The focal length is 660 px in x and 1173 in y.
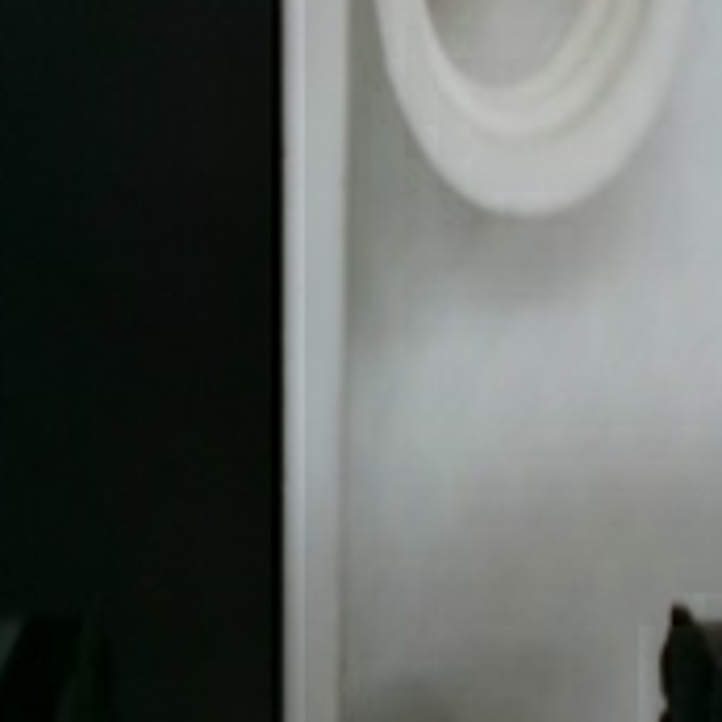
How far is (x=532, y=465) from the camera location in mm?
104

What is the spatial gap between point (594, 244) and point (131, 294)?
0.07 meters

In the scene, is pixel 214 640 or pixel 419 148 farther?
pixel 214 640

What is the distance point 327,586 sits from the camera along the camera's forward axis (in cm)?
8.0

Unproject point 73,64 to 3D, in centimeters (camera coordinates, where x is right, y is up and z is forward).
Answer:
(-4.3, 2.5, 9.6)

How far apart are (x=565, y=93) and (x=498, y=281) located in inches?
0.94

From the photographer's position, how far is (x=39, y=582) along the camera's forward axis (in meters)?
0.11

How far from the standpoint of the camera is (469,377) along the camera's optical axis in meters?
0.10

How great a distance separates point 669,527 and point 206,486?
0.07 metres

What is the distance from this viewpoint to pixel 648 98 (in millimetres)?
68

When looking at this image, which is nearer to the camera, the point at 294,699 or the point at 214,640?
the point at 294,699

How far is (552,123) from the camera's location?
7.4cm

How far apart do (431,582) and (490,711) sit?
17 mm

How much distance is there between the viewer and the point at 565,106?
76mm

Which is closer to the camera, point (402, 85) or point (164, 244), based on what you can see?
point (402, 85)

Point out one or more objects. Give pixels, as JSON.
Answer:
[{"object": "round white ring", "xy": [532, 27]}]

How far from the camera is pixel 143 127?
98 mm

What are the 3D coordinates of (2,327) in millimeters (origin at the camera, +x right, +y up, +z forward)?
(-58, 3, 105)
